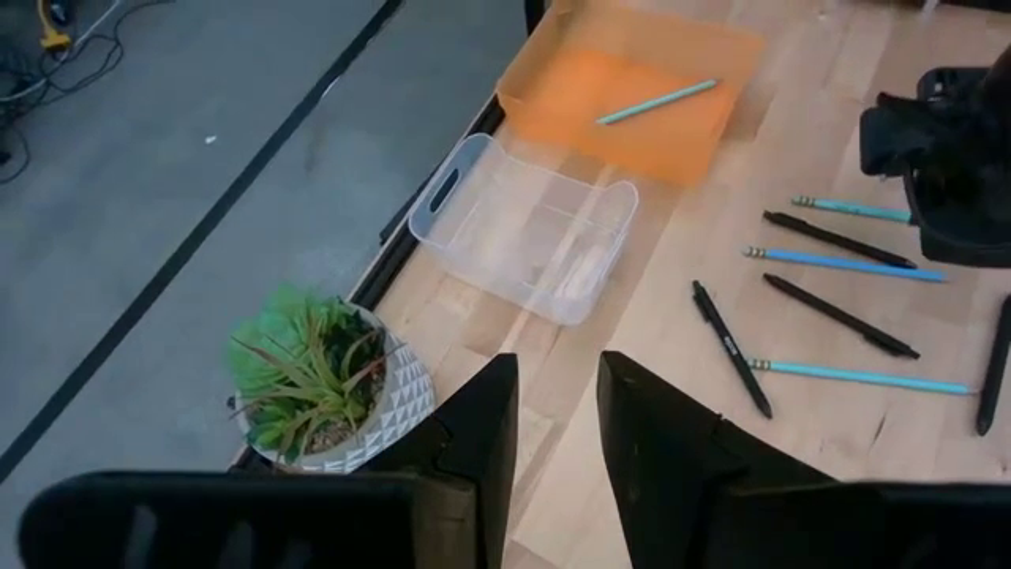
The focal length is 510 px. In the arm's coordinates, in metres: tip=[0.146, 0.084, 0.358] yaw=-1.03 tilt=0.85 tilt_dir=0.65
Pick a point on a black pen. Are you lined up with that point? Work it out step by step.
Black pen: at (700, 294)
Spot straight below the gripper: (580, 517)
Offset right in the picture ≈ 0.131 m
Offset up in the picture ≈ 0.200 m
Picture right, in the arm's axes = (cos(yaw), sin(yaw)) = (cos(-1.03), sin(-1.03)) = (0.515, -0.857)
Picture up, in the arm's axes = (-sin(yaw), cos(yaw)) = (0.857, 0.515)
Move = offset right × picture right + offset up × picture up = 0.131 × (0.515, -0.857) + 0.200 × (0.857, 0.515) = (0.239, -0.009) m
Goal = tip + move = (0.146, 0.084) + (0.239, -0.009) = (0.385, 0.075) m
Length of the move = √(0.239² + (-0.009)²) = 0.239 m
Lined up (within 0.02 m)? 0.239 ≥ 0.02, so no
